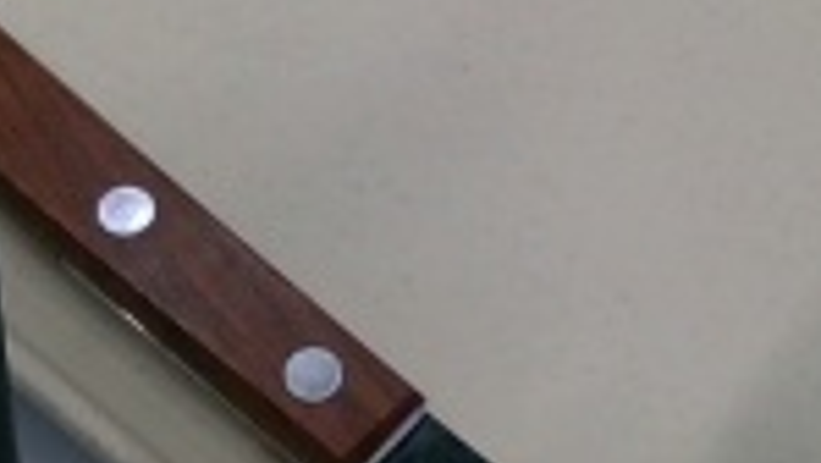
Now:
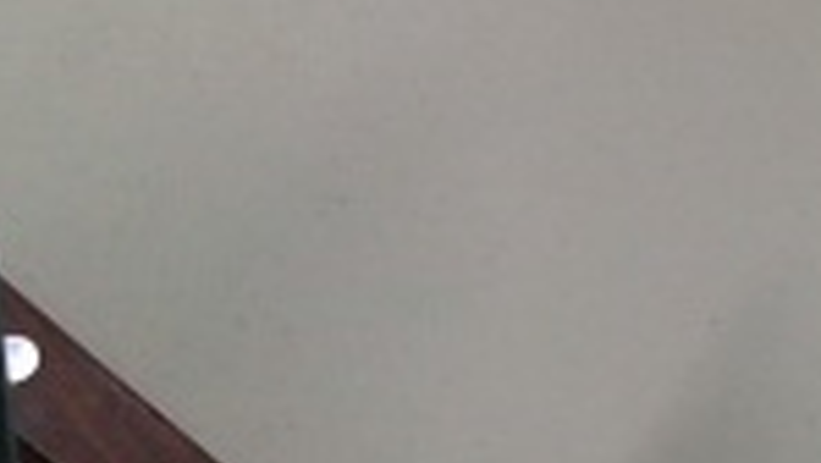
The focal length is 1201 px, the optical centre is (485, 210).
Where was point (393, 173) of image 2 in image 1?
[517, 41]
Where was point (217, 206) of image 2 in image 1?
[334, 69]
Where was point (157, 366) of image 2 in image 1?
[273, 229]
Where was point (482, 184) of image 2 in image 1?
[610, 56]
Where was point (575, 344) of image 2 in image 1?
[709, 223]
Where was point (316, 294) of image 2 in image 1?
[437, 162]
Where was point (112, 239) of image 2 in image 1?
[227, 99]
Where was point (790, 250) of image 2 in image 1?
out of view
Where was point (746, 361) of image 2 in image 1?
out of view
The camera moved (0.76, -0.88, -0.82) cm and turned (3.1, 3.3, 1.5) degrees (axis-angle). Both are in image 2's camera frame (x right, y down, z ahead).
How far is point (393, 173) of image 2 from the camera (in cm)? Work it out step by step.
Match in image 1: (517, 41)
Lens distortion: small
Corrected for the turn = (517, 41) rotated by (-3.1, -3.3, -1.5) degrees = (444, 107)
Shift in y = 107 - 173 = -66 px
Pixels from centre = 107 - 210 = -103 px
Depth = (focal length * move down - pixels from centre * move ahead) / shift = (1201 * (-0.88) - (-103) * (-0.82)) / (-66) = (-1056.88 - 84.46) / (-66) = -1141.34 / (-66) = 17.3 cm
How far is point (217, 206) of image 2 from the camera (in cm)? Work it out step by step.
Match in image 1: (334, 69)
Lens distortion: small
Corrected for the turn = (334, 69) rotated by (-3.1, -3.3, -1.5) degrees = (261, 138)
Shift in y = 138 - 206 = -68 px
Pixels from centre = 138 - 210 = -72 px
Depth = (focal length * move down - pixels from centre * move ahead) / shift = (1201 * (-0.88) - (-72) * (-0.82)) / (-68) = (-1056.88 - 59.04) / (-68) = -1115.92 / (-68) = 16.4 cm
